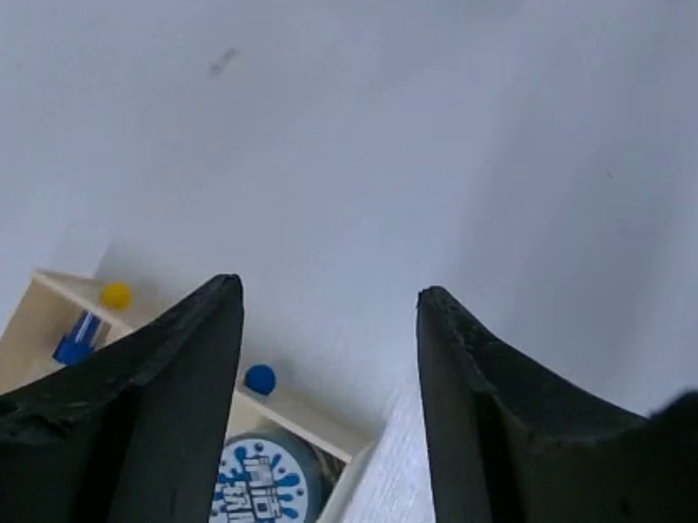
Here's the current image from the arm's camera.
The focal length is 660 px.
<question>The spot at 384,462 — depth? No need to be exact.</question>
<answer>406 millimeters</answer>
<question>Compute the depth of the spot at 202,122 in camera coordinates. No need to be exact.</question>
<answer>463 millimeters</answer>
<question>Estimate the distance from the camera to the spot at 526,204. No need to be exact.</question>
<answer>404 millimeters</answer>
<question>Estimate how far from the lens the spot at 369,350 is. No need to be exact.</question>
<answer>416 millimeters</answer>
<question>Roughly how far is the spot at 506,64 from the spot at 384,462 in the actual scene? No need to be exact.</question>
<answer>262 millimeters</answer>
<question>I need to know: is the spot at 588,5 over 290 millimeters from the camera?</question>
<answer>yep</answer>
